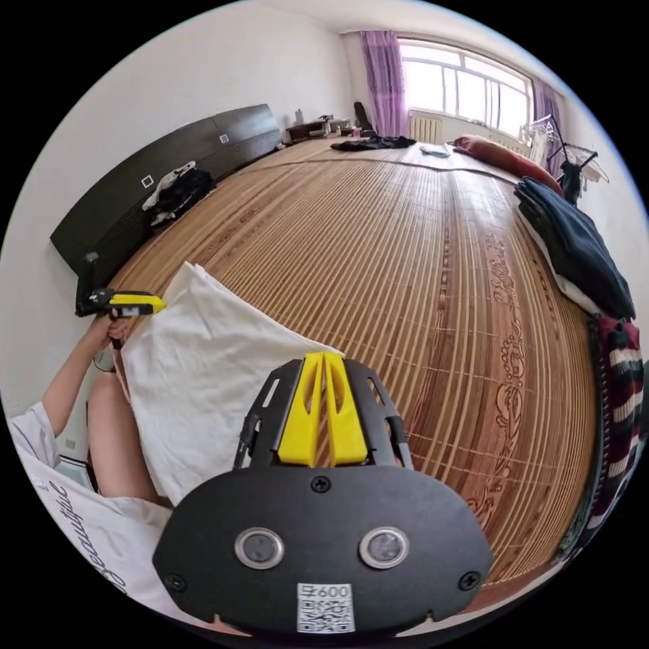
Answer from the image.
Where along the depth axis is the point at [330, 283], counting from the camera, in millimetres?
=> It's roughly 358 millimetres from the lens.
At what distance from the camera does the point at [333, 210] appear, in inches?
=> Roughly 19.6 inches.
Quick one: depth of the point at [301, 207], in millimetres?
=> About 542 millimetres.
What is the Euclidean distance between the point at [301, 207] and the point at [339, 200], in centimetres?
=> 12.3 centimetres or so.
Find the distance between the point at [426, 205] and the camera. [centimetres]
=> I'd estimate 44.9 centimetres.
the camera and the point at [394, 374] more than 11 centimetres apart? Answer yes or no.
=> yes
